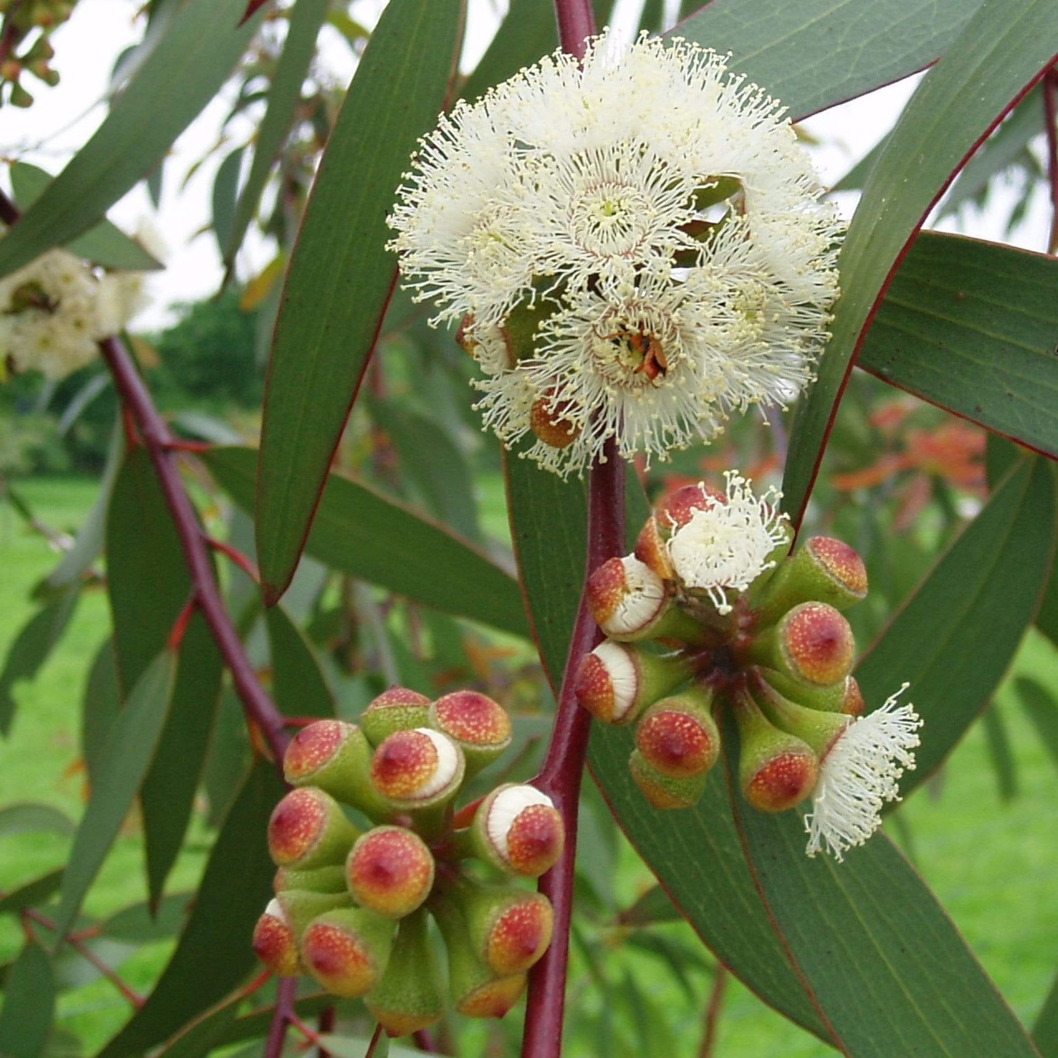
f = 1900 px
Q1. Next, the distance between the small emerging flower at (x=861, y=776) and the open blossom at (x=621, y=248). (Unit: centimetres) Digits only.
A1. 4.5

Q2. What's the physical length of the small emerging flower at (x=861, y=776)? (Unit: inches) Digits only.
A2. 0.6

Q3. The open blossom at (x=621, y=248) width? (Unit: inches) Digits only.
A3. 1.4

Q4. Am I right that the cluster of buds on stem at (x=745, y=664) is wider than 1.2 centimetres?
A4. Yes.

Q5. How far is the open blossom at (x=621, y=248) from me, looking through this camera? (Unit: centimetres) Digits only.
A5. 14.5

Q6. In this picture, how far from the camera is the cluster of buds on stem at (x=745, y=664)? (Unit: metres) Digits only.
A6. 0.143

